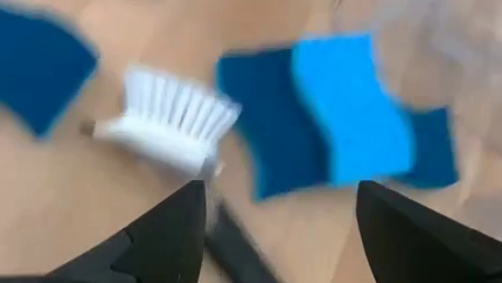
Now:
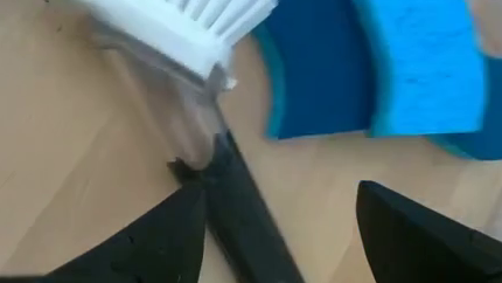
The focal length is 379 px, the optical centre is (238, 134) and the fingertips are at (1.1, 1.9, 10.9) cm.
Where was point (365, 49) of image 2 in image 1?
[313, 126]
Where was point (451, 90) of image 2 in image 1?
[381, 143]
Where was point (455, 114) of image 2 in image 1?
[390, 159]
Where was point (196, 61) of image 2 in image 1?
[192, 162]
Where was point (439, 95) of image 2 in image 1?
[373, 148]
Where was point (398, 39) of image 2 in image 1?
[333, 115]
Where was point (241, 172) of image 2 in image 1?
[238, 228]
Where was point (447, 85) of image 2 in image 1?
[377, 141]
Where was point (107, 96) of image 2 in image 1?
[141, 192]
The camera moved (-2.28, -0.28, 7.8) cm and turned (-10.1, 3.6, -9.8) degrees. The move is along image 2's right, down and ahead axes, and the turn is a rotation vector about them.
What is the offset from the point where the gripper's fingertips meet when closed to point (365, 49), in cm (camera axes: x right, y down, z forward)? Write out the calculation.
In image 1: (313, 126)
Lens distortion: small
Without the rotation = (313, 126) rotated by (10.1, -3.6, 9.8) degrees = (296, 70)
Disparity in x = 296 - 365 = -69 px
Pixels from centre = 296 - 238 = 58 px
Depth = (focal length · move right - pixels from centre · move ahead) / disparity = (379 · (-2.28) - 58 · 7.8) / (-69) = (-864.12 - 452.4) / (-69) = -1316.52 / (-69) = 19.1 cm
Right of the camera = (x - centre x) · depth / focal length = (365 - 238) · 19.1 / 379 = 6.4 cm
Down from the camera = (y - centre y) · depth / focal length = (49 - 134) · 19.1 / 379 = -4.3 cm
Offset = (right, down, depth) - fingertips = (6.4, -4.3, 19.1) - (1.1, 1.9, 10.9) = (5.3, -6.2, 8.2) cm
Between the fingers? no
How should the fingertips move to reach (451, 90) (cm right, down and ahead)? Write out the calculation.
In image 1: (381, 143)
Lens distortion: small
Without the rotation = (381, 143) rotated by (10.1, -3.6, 9.8) degrees = (357, 99)
Disparity in x = 357 - 451 = -94 px
Pixels from centre = 357 - 238 = 119 px
Depth = (focal length · move right - pixels from centre · move ahead) / disparity = (379 · (-2.28) - 119 · 7.8) / (-94) = (-864.12 - 928.2) / (-94) = -1792.32 / (-94) = 19.1 cm
Right of the camera = (x - centre x) · depth / focal length = (451 - 238) · 19.1 / 379 = 10.7 cm
Down from the camera = (y - centre y) · depth / focal length = (90 - 134) · 19.1 / 379 = -2.2 cm
Offset = (right, down, depth) - fingertips = (10.7, -2.2, 19.1) - (1.1, 1.9, 10.9) = (9.6, -4.1, 8.2) cm
Between the fingers? no
